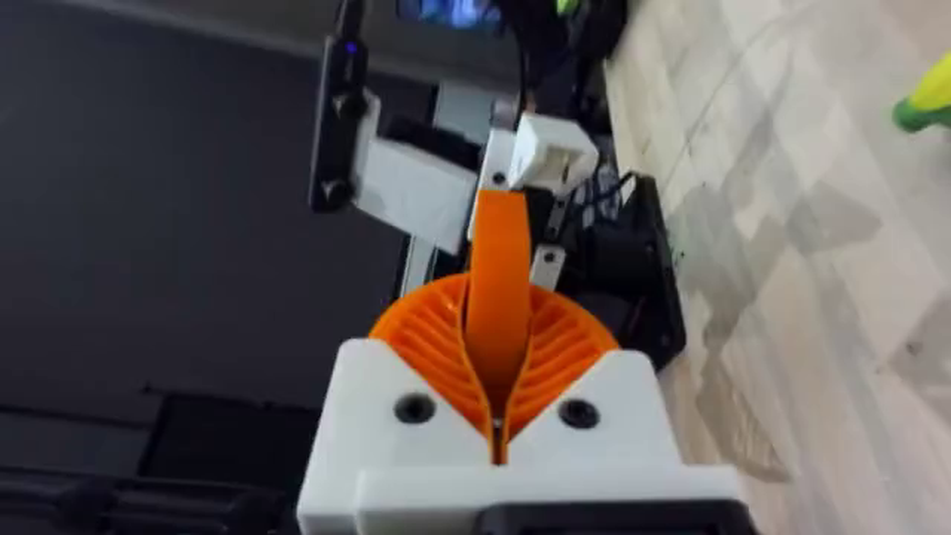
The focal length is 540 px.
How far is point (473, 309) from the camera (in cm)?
17.3
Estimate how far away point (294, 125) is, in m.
2.832
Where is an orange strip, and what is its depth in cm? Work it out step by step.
Position in the image: (501, 268)
Opposite edges: (467, 303), (529, 303)
Apparent size = 529 − 467 = 62 px
Real size ≈ 2.0 cm
Depth = focal length × real size ÷ apparent size = 540 × 2.0 ÷ 62 = 17.4 cm
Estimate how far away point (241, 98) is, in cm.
285.7
